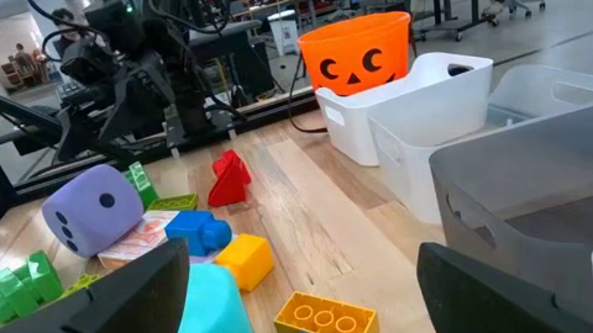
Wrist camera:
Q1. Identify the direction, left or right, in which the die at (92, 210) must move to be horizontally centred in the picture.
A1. right

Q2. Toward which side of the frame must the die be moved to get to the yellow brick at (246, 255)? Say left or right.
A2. right

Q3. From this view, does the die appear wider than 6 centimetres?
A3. yes

